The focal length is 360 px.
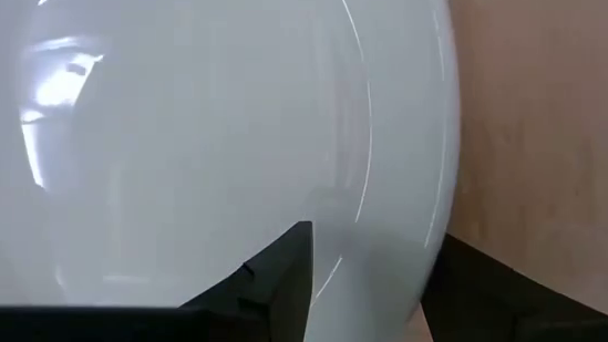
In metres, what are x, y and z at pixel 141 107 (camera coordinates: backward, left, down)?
(-0.138, 0.062, -0.024)

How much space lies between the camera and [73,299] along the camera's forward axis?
0.15 metres

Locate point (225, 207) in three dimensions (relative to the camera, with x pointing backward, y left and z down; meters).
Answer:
(-0.128, 0.028, 0.013)

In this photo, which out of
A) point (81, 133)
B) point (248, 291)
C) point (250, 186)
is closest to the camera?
point (248, 291)

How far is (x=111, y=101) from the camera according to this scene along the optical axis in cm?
14.3

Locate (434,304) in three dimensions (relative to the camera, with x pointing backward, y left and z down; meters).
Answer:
(-0.083, -0.031, 0.032)

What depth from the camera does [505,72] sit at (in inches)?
4.07

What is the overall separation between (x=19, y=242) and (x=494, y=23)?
0.20 metres

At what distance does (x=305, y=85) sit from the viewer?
0.12 metres

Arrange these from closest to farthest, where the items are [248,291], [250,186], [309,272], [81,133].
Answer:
[248,291], [309,272], [250,186], [81,133]

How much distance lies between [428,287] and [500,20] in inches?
3.14

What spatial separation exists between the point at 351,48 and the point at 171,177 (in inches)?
3.15

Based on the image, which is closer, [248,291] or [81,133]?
[248,291]

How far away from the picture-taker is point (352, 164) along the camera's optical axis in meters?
0.11

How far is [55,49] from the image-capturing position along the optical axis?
15.0 cm

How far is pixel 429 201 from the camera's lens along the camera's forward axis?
0.311 feet

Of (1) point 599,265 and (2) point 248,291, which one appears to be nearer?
(2) point 248,291

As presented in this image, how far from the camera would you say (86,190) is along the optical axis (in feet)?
0.49

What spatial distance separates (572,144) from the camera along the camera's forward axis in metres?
0.10

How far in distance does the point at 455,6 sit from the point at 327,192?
0.228ft

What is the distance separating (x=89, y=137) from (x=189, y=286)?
0.07 meters

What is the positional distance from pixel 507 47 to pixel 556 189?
4.4 centimetres

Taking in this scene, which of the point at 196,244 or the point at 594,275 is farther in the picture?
the point at 196,244
